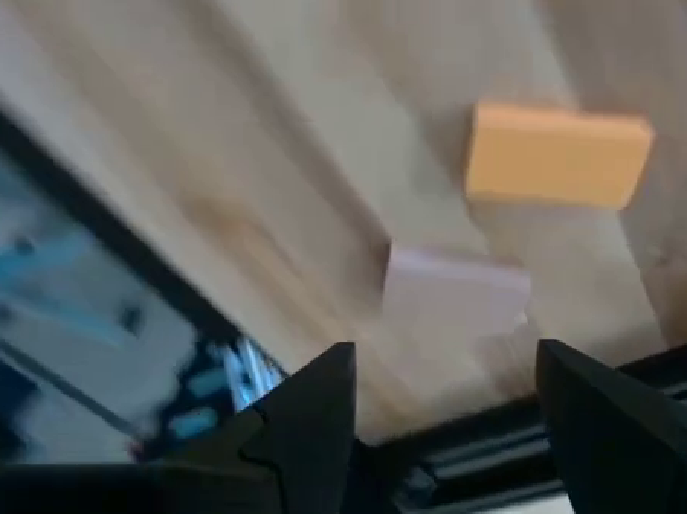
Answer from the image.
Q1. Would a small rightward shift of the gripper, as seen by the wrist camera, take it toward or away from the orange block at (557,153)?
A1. toward

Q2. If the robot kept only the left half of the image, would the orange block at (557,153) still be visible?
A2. no

